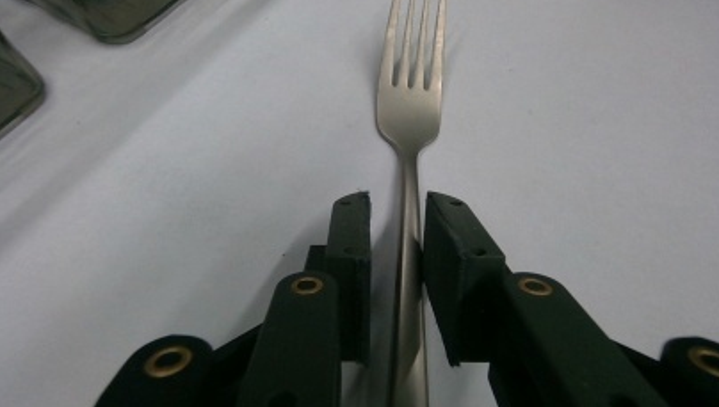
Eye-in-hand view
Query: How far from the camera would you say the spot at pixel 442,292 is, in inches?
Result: 3.2
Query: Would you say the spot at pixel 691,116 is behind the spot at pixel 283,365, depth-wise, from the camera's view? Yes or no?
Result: Yes
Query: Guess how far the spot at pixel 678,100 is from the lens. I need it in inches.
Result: 6.1
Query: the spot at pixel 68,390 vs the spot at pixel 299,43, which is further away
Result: spot at pixel 299,43
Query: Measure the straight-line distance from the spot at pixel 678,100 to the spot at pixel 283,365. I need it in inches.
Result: 7.3
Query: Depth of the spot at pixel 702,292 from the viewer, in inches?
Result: 4.6
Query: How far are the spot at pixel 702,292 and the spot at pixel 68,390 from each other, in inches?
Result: 7.1
